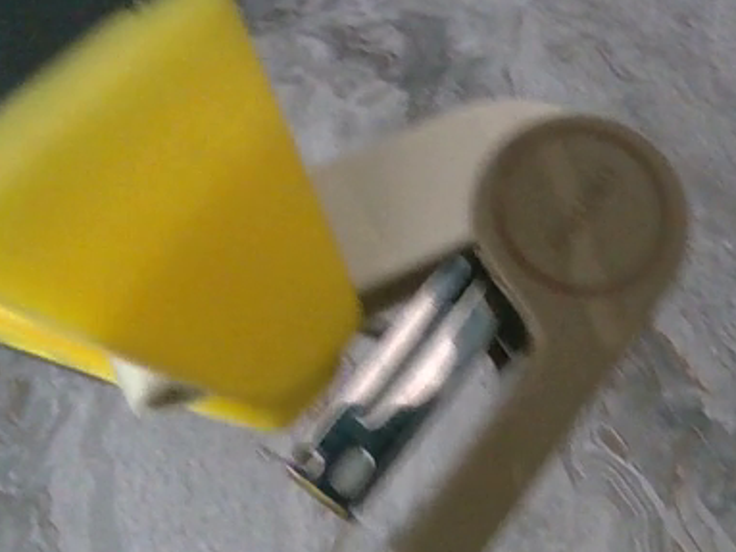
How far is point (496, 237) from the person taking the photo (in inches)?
3.29

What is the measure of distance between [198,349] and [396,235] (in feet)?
0.084

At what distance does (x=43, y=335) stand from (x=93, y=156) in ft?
0.103

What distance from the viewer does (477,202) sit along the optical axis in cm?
8.5

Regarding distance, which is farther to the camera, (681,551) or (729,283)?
(729,283)

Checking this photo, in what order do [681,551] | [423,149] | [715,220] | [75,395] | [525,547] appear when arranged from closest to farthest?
[423,149]
[681,551]
[525,547]
[715,220]
[75,395]

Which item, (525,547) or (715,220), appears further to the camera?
(715,220)

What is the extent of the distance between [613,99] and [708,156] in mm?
64

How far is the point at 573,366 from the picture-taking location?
8.0 cm

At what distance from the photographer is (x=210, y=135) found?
0.069 meters

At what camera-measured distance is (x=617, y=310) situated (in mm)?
81

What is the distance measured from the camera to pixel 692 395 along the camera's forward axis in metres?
0.242

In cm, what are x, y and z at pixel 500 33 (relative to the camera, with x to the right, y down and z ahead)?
(7.6, -13.7, 43.1)

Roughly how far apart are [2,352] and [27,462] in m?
0.086

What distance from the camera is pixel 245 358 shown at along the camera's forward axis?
0.076 meters

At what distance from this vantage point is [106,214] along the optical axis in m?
0.066

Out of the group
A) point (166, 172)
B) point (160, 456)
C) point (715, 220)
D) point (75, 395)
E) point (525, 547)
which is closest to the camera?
point (166, 172)

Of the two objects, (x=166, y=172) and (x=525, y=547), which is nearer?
(x=166, y=172)

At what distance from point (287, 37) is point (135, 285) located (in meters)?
0.486

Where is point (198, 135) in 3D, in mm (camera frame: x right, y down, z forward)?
(-15, -12, 69)

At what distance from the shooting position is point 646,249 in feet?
0.272

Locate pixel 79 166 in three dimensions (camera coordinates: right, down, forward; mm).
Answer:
(-23, -9, 64)

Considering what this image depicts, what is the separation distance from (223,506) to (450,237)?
0.768ft
